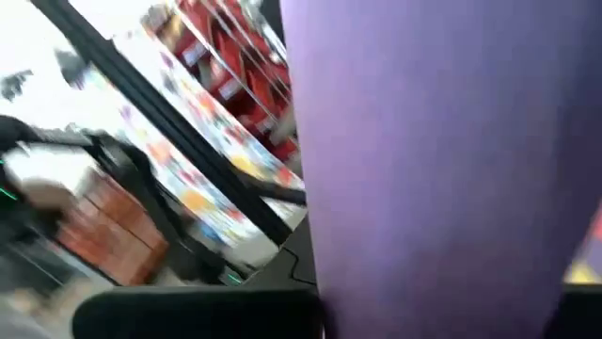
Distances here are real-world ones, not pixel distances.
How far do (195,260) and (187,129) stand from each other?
33.8 centimetres

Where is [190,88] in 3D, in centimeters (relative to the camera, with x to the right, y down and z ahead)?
(-70.5, -52.9, 198.6)

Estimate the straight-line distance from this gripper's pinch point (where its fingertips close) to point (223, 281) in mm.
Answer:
669

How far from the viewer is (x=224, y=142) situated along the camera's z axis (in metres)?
2.08

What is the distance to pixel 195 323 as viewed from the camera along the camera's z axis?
0.114ft

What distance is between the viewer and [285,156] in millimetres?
2304

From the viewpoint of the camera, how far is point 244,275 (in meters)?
0.73

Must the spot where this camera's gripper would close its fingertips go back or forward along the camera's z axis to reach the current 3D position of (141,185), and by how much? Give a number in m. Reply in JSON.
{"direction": "forward", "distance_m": 0.567}

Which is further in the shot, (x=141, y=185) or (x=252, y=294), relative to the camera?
(x=141, y=185)

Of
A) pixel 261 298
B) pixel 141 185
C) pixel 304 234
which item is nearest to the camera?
pixel 261 298

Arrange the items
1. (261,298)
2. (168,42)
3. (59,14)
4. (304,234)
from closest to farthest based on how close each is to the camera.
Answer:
1. (261,298)
2. (304,234)
3. (59,14)
4. (168,42)

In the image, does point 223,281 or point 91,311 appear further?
point 223,281

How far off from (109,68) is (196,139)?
158 mm

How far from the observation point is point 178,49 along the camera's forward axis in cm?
193.8

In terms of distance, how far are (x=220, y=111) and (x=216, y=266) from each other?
1.53 meters

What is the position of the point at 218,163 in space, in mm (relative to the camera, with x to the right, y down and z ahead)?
(-129, -11, 493)

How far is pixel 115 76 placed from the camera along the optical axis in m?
0.44

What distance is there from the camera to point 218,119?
6.747ft

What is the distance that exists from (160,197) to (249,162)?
145.6 centimetres

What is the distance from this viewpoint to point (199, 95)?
2006 millimetres

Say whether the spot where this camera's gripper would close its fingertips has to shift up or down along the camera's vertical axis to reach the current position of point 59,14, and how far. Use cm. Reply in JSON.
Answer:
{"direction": "up", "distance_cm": 25.4}

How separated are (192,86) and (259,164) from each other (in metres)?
0.68

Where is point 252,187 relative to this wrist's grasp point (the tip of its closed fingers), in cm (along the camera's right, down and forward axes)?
(-8.9, 1.1, 40.7)

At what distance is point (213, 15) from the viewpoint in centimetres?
213.2

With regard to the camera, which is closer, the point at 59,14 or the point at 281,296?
the point at 281,296

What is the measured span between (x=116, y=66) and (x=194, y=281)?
1.535ft

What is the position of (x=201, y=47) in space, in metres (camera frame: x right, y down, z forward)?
(-0.621, -0.785, 1.949)
